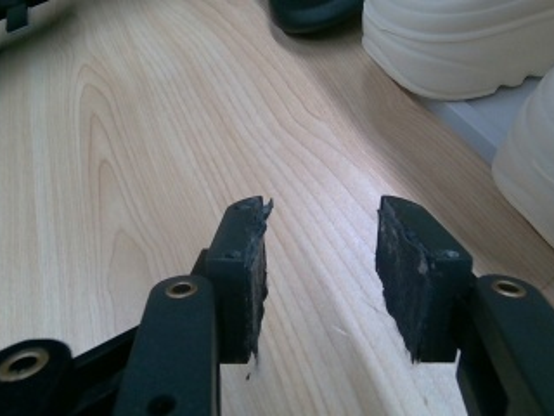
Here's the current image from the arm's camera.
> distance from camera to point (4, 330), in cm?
~19.0 centimetres.
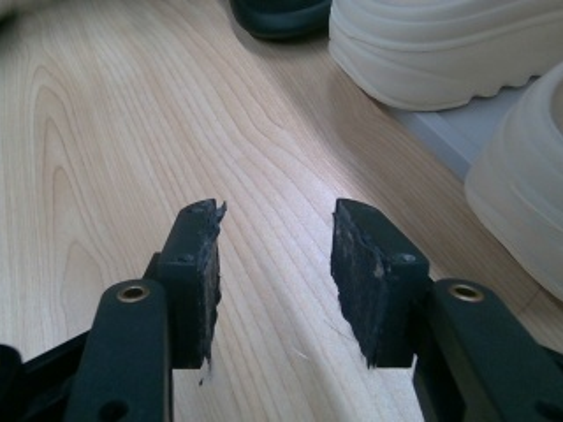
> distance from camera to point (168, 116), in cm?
~23.3 centimetres.
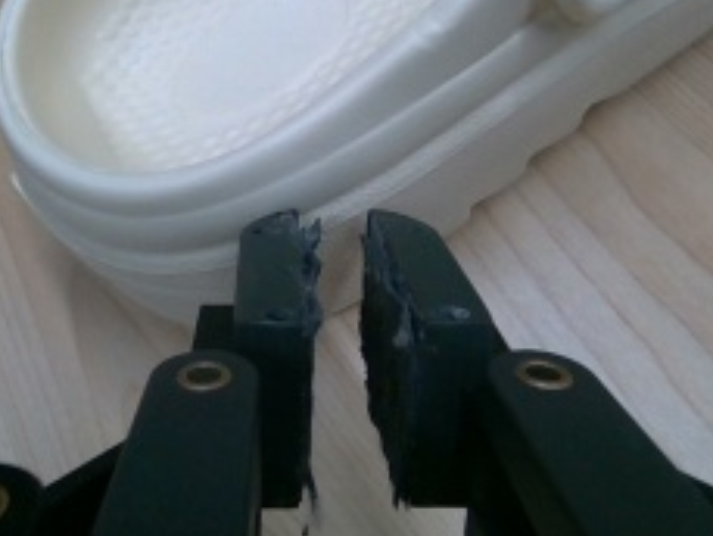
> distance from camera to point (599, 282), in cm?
~14.2 centimetres.
